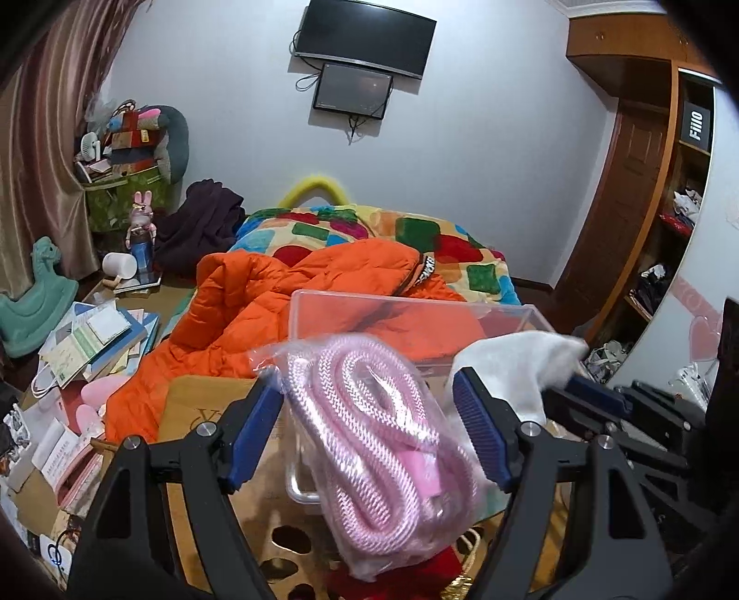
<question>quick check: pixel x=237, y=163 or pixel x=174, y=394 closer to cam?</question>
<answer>pixel x=174, y=394</answer>
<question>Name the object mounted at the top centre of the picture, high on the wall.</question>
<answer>A flat-screen TV</answer>
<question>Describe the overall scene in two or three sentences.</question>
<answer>This is a cluttered bedroom seen from a gripper's camera, with a bagged bundle of pink cord in front of a clear plastic bin between the gripper's jaws. Behind it are a puffy orange jacket and a bed with a colourful cover, with papers and other items piled on the left. A dark screen is mounted high on the pale wall, and open shelves stand on the right.</answer>
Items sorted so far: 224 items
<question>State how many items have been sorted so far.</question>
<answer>224 items</answer>
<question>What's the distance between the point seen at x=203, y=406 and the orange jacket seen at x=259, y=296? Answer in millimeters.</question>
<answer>about 175 millimeters</answer>
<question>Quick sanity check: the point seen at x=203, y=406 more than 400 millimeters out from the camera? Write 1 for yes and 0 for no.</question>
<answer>0</answer>
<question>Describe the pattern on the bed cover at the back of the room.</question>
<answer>It has a multicoloured patchwork of squares with large round dots.</answer>
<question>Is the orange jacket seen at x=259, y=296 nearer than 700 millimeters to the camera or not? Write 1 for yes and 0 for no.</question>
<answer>1</answer>
